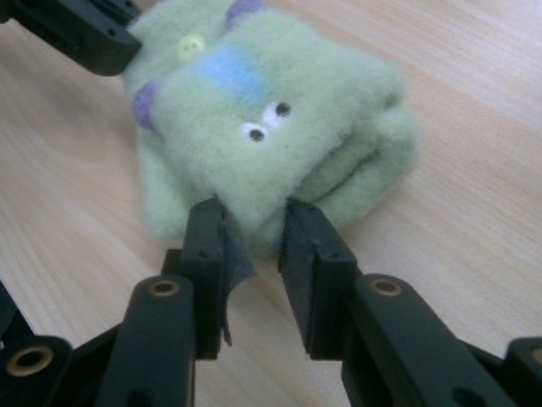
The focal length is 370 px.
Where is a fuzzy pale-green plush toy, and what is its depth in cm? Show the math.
Position in the image: (275, 121)
Edge pixels: (139, 127), (414, 127)
Size in the image = 414 − 139 = 275 px
Real size ≈ 9.0 cm
Distance from the camera = focal length × real size ÷ size in the image = 370 × 9.0 ÷ 275 = 12.1 cm
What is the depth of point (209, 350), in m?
0.076
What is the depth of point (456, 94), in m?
0.156
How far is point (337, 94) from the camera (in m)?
0.108
